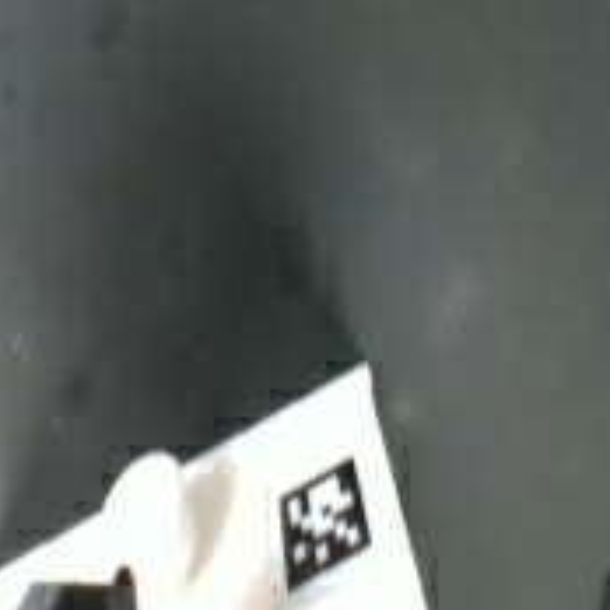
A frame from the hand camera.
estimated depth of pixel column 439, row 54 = 13.8 cm
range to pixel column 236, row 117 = 13.6 cm
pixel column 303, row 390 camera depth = 15.7 cm
